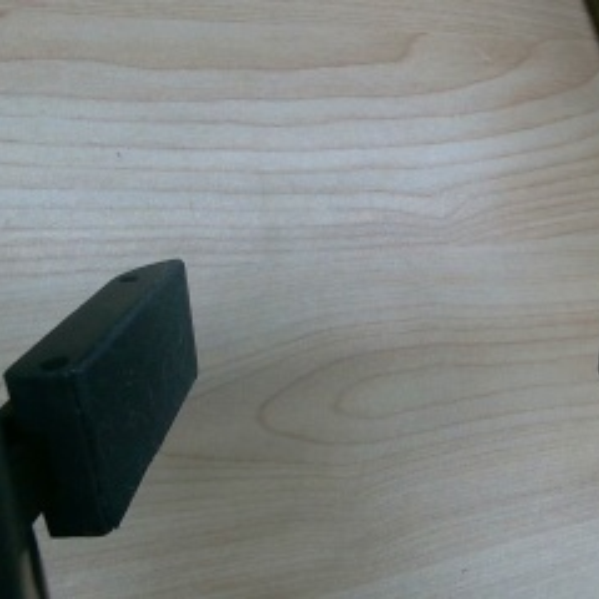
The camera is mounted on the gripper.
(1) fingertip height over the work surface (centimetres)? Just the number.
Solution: 5.4
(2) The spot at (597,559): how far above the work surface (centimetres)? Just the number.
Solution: 0.0
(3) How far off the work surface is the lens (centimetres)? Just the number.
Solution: 15.0
